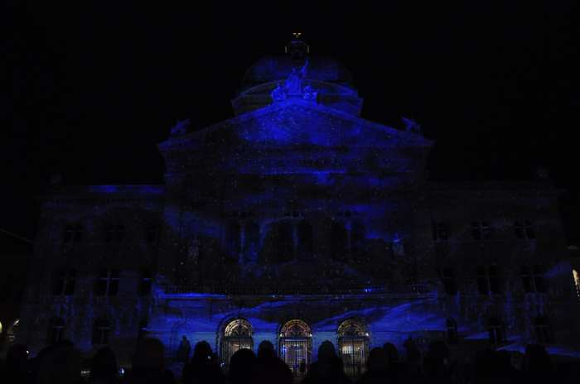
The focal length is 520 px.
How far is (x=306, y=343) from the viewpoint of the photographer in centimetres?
2733

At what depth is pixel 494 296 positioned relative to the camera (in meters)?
30.2

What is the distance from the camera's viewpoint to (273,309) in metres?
27.5

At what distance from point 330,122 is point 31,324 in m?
21.3

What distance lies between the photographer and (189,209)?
30453 mm

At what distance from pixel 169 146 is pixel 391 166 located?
44.1ft

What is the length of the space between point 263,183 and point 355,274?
7.49 m

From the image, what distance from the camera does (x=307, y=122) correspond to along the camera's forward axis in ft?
104

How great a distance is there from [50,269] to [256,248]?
13.0 metres

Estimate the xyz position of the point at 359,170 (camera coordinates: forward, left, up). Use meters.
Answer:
(30.81, -4.08, 1.24)

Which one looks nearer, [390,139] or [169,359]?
[169,359]

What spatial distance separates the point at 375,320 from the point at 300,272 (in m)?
4.77

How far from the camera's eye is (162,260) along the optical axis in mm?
29297

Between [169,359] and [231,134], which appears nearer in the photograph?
[169,359]

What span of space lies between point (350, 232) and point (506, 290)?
969 cm

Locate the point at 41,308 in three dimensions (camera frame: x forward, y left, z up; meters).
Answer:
(31.09, 14.75, -6.92)

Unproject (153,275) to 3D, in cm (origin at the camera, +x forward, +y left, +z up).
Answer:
(3141, 818, -500)

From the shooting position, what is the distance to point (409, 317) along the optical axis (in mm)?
27156

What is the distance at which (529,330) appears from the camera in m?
29.4

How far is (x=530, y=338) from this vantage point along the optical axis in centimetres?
2923
